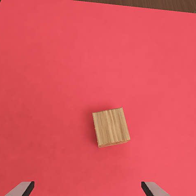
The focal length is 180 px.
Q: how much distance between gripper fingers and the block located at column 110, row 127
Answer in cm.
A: approx 5.0 centimeters
